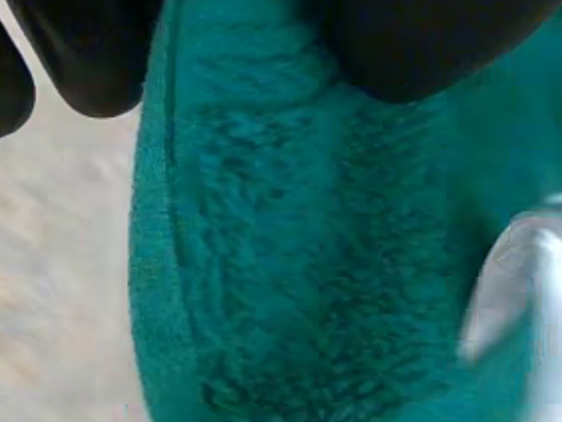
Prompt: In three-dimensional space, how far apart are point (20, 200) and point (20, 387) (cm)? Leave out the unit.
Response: 12.9

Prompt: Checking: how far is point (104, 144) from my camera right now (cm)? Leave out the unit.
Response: 52.9

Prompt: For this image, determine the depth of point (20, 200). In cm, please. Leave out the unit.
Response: 51.8

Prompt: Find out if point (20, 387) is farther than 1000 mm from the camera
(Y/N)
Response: N

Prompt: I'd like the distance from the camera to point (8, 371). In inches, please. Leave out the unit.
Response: 20.9

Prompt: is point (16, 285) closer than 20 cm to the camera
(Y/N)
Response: N

